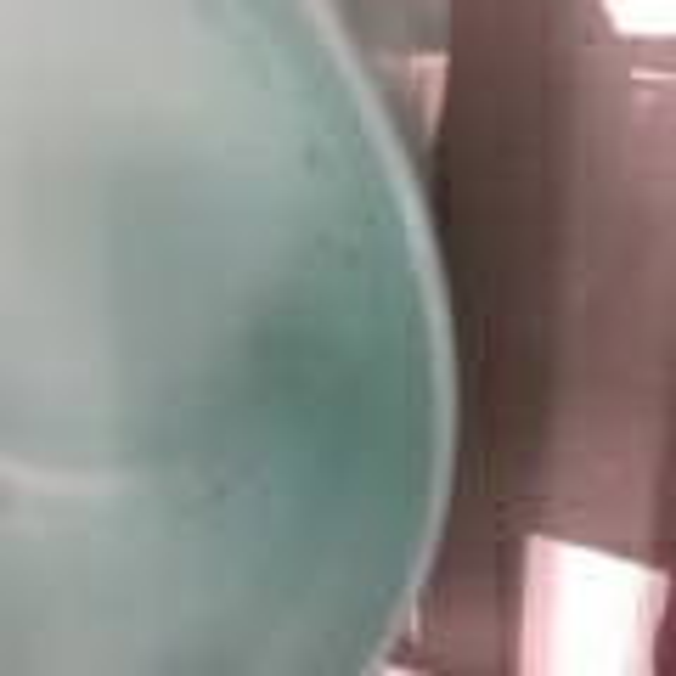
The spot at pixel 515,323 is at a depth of 14.0 centimetres.
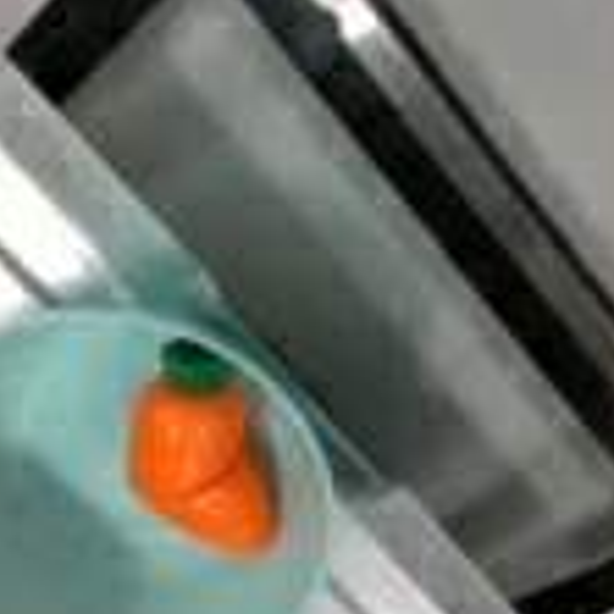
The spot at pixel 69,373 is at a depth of 28.2 centimetres.
